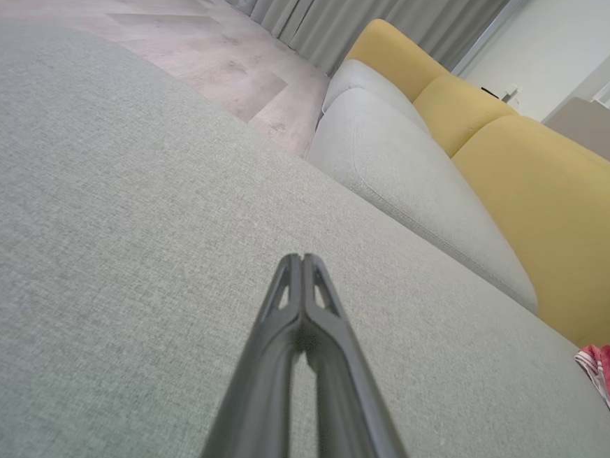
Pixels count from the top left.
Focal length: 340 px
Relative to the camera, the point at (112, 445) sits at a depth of 12.1 cm.
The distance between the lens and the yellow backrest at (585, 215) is 83.5 cm.
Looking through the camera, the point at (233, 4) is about 316.7 cm away.
